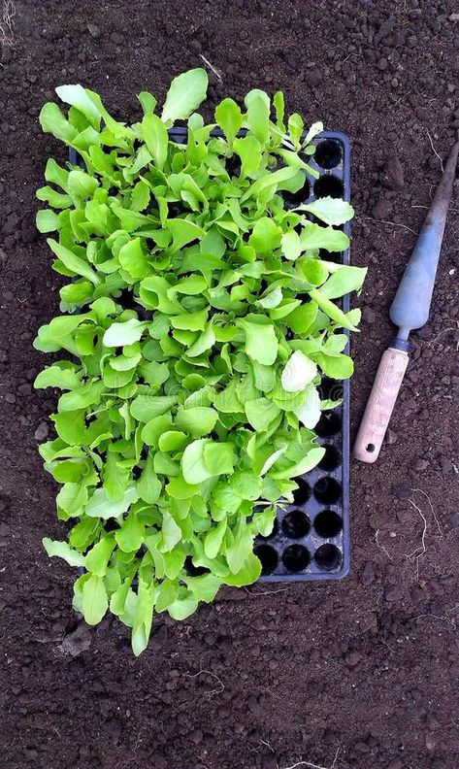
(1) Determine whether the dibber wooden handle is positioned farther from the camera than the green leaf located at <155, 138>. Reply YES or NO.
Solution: YES
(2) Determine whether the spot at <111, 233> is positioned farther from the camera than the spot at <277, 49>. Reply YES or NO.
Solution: NO
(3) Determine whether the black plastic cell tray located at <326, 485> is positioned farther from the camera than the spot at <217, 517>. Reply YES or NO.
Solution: YES
